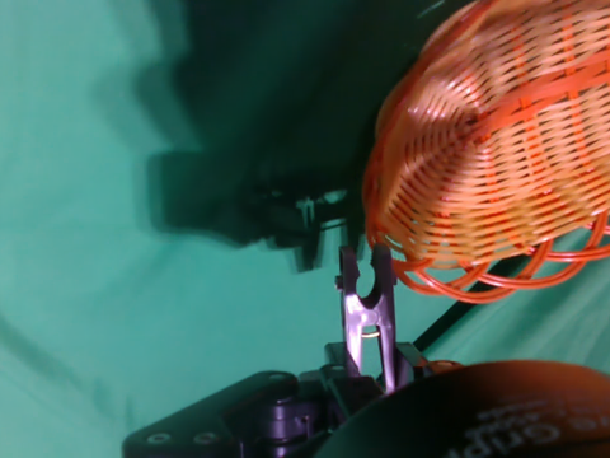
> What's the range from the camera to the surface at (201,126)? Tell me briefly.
0.213 m.
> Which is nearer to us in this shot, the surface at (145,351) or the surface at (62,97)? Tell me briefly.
The surface at (62,97) is nearer.
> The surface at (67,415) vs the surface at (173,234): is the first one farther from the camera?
Yep.
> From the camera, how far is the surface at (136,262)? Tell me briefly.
Close to 0.238 m.
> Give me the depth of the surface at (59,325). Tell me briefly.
The camera is 0.243 m from the surface at (59,325).
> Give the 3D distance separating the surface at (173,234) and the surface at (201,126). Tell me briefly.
approx 0.049 m
